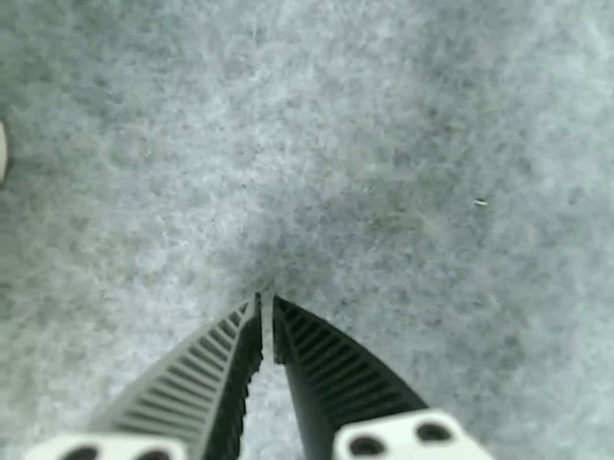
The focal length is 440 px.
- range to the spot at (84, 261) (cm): 15.0
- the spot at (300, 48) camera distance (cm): 14.2
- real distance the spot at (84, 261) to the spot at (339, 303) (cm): 9.0
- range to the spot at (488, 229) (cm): 15.9
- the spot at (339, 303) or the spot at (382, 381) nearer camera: spot at (382, 381)
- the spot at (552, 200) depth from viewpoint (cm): 15.9
